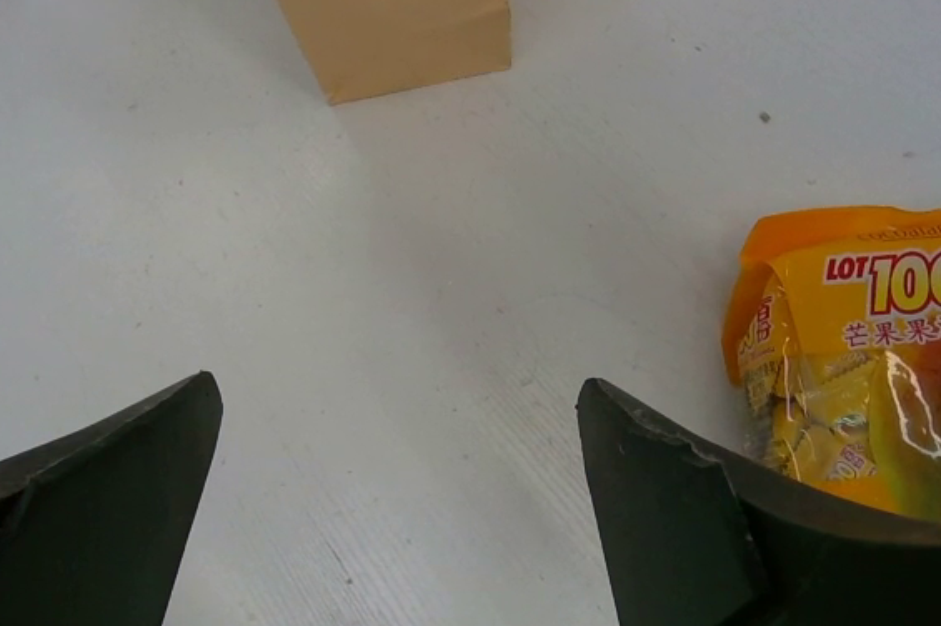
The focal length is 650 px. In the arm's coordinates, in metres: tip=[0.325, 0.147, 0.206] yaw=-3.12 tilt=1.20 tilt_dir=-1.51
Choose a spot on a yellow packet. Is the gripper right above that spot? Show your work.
Yellow packet: pixel (841, 327)
Where the gripper would land: (451, 467)
Error right in the picture ≈ 0.163 m
Error up in the picture ≈ 0.048 m
Picture right, in the arm's axes = (cos(yaw), sin(yaw)) = (cos(-3.12), sin(-3.12)) = (-1.000, -0.022)
Picture up, in the arm's axes = (-sin(yaw), cos(yaw)) = (0.022, -1.000)
Move = error right * picture right + error up * picture up = 0.163 * (-1.000, -0.022) + 0.048 * (0.022, -1.000) = (-0.162, -0.052) m
New position = tip + move = (0.325, 0.147) + (-0.162, -0.052) = (0.163, 0.095) m
Distance to move = sqrt((-0.162)^2 + (-0.052)^2) = 0.170 m
Lined up (within 0.02 m)? 0.170 >= 0.02, so no
